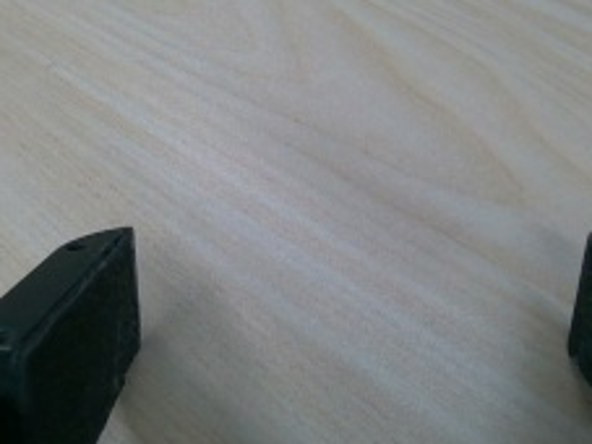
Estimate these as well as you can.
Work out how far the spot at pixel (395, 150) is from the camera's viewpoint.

It's 12 centimetres away.

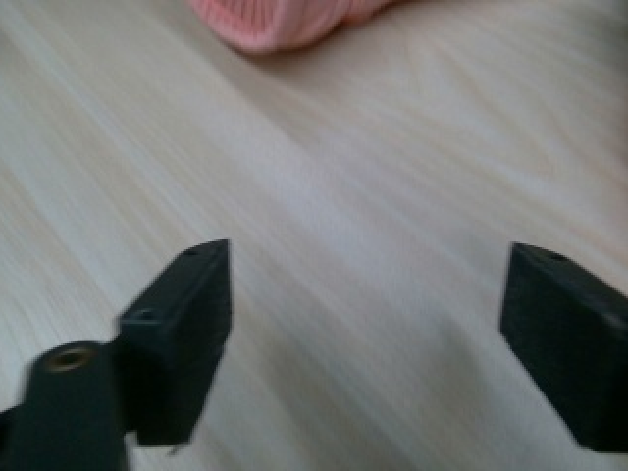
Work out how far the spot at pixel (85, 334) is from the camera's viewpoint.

It's 13 centimetres away.

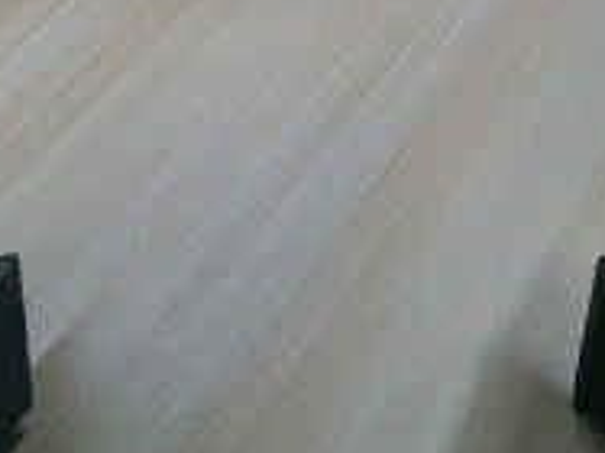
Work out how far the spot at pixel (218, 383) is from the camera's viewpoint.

It's 10 centimetres away.

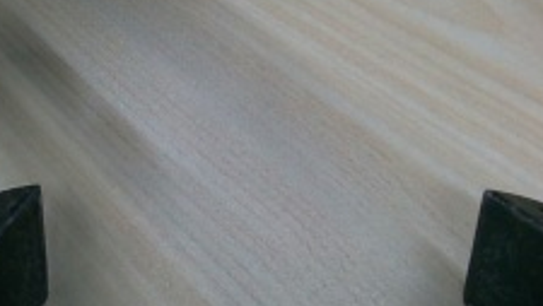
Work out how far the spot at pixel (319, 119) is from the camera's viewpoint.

It's 12 centimetres away.

